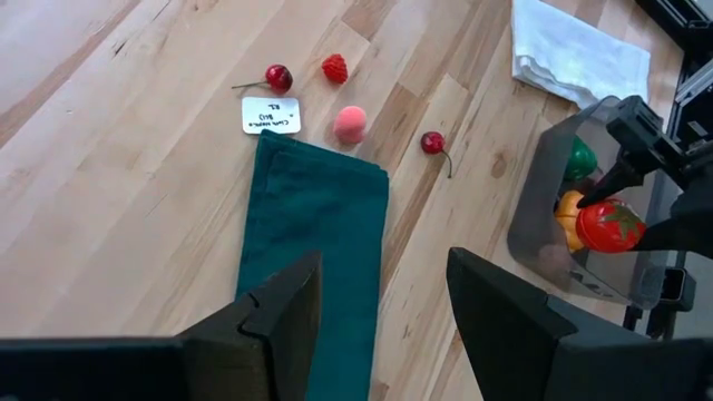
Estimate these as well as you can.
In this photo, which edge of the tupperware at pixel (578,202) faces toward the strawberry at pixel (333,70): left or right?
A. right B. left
B
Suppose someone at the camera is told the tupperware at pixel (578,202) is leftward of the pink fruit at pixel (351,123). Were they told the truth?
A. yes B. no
B
